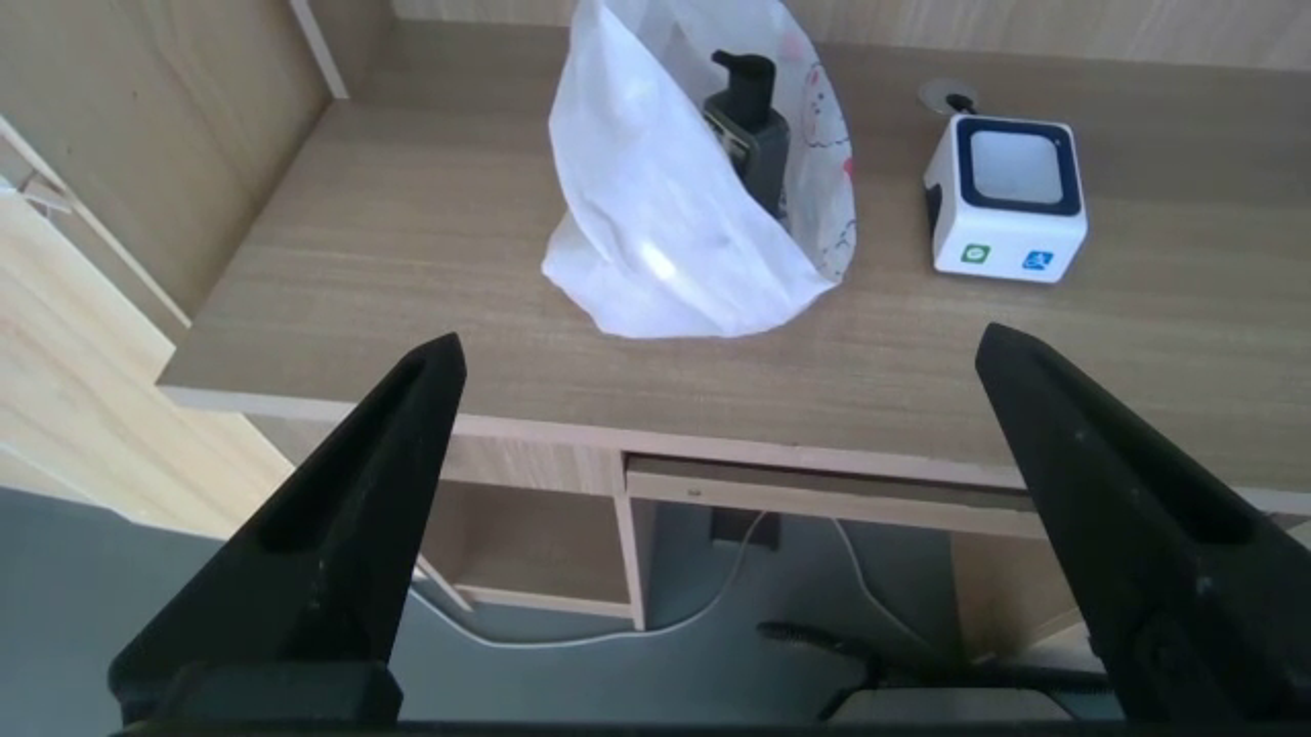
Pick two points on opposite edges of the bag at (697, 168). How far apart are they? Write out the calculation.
Real size ≈ 21.2 cm
Opposite edges: (558, 168), (851, 168)
Size in pixels = 851 - 558 = 293 px
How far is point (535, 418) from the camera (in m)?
0.438
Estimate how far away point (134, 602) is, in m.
1.101
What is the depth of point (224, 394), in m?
0.453
